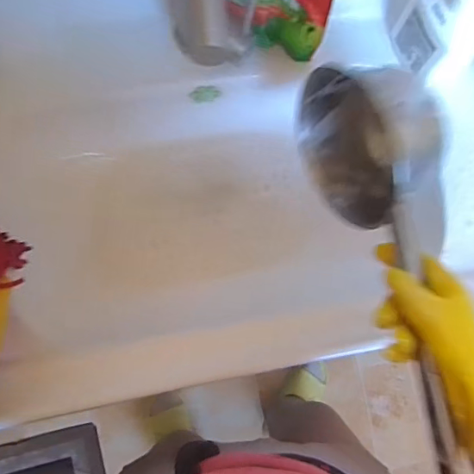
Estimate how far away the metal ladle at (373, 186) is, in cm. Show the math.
Edges: (425, 86), (440, 473)
Real size ≈ 38.6 cm
Size in pixels = √((440 − 425)² + (473 − 86)²) = 387 px
Focal length ≈ 510 px
Distance = focal length × real size / size in pixels = 510 × 38.6 / 387 = 50.9 cm
